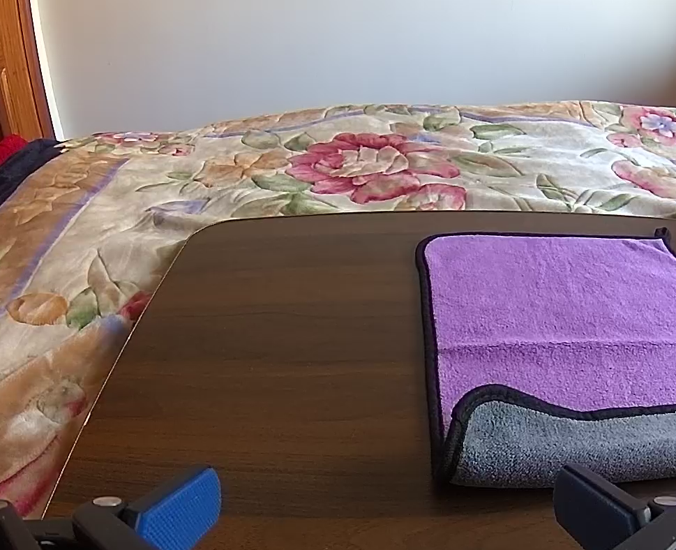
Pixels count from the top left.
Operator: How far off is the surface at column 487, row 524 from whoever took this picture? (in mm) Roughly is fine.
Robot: 245 mm
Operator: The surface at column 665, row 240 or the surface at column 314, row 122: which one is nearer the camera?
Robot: The surface at column 665, row 240
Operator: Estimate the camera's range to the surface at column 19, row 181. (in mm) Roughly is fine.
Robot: 742 mm
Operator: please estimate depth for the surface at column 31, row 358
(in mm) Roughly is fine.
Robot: 424 mm
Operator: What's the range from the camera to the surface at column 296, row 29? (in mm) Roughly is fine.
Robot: 1570 mm
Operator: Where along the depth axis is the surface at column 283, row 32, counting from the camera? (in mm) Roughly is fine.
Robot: 1576 mm
